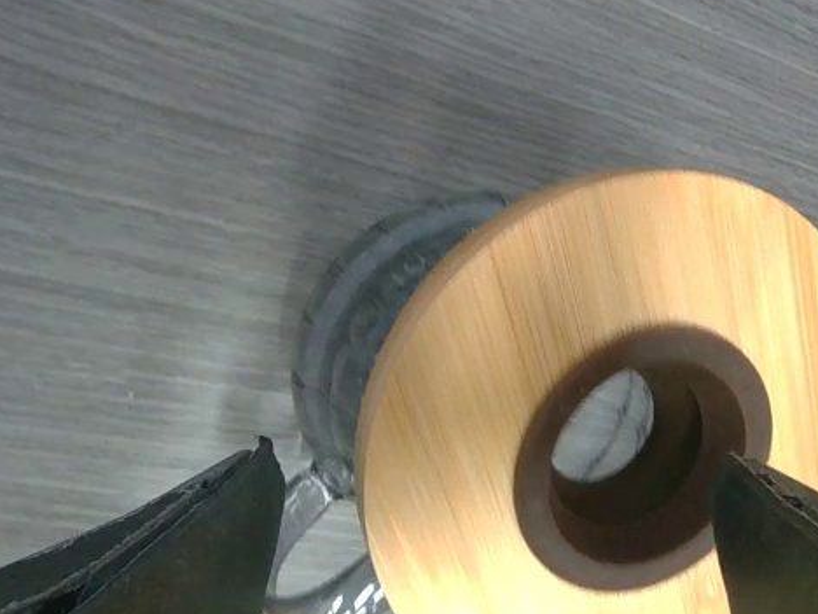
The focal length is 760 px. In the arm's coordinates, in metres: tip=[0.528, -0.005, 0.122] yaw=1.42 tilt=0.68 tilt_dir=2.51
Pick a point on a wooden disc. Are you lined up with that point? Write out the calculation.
Wooden disc: pixel (661, 273)
Where the gripper would land if it went straight down: (499, 463)
Offset right in the image ~ 0.031 m
Offset up in the image ~ 0.037 m
Image right, in the arm's axes = (cos(yaw), sin(yaw)) = (cos(1.42), sin(1.42)) = (0.150, 0.989)
Image up, in the arm's axes = (-sin(yaw), cos(yaw)) = (-0.989, 0.150)
Move = offset right * image right + offset up * image up = 0.031 * (0.150, 0.989) + 0.037 * (-0.989, 0.150) = (-0.032, 0.036) m
Goal = tip + move = (0.528, -0.005) + (-0.032, 0.036) = (0.496, 0.031) m
Distance to move = sqrt((-0.032)**2 + 0.036**2) = 0.048 m
Lined up (within 0.02 m)? 0.048 >= 0.02, so no
